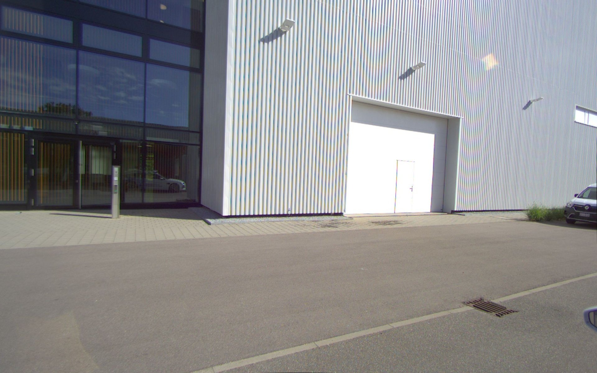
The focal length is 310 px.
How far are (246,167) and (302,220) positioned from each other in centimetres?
239

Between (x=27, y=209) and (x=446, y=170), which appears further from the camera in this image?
(x=446, y=170)

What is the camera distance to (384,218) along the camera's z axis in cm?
1113

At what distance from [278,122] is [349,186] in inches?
162

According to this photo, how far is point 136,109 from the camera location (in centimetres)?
1138

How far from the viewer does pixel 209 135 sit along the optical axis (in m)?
11.0

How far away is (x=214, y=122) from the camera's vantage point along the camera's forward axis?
10284 millimetres

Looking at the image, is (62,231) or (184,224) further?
(184,224)

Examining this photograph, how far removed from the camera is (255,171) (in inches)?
385

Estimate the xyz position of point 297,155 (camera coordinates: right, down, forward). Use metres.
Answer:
(-0.11, -1.10, 10.50)

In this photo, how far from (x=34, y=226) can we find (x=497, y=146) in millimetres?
18968

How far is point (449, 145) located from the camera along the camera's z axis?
1476cm

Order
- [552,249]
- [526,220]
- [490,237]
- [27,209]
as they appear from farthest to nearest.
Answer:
1. [526,220]
2. [27,209]
3. [490,237]
4. [552,249]

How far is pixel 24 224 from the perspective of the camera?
720cm

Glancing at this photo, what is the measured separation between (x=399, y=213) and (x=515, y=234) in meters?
4.19

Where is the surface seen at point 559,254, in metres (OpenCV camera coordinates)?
(6.02, 1.47, 7.13)

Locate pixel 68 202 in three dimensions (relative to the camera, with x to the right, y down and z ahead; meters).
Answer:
(-8.10, 0.45, 10.68)

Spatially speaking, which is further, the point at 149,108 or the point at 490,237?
the point at 149,108

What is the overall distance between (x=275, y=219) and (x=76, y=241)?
5035 mm

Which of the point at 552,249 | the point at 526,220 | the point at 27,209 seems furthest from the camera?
the point at 526,220

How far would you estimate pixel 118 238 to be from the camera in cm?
624

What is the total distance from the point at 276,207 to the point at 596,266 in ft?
26.2

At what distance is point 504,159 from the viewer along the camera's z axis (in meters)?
16.5
